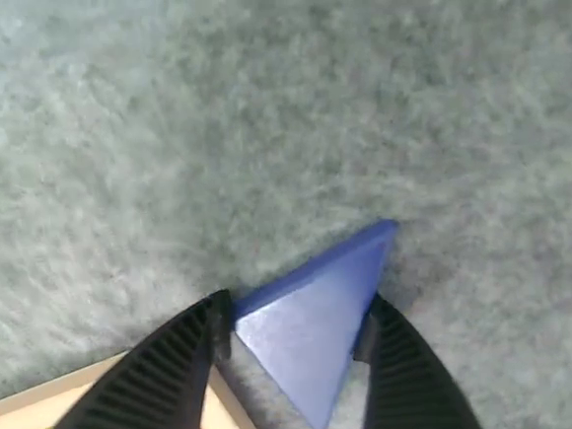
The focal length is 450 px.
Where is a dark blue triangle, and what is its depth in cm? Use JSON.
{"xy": [313, 320], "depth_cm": 12.1}
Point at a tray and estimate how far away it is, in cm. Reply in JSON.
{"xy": [10, 423], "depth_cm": 13.9}
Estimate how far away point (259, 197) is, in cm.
11.8
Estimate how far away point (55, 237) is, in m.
0.127
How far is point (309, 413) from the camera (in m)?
0.137
